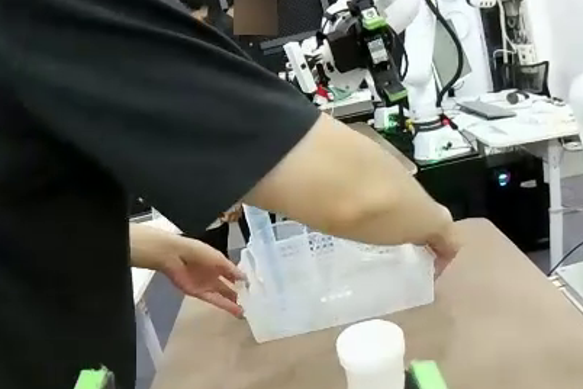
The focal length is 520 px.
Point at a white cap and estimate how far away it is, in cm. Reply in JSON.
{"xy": [369, 346], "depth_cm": 37.8}
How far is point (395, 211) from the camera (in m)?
0.474
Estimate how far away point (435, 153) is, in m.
1.874
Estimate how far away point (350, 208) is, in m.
0.446
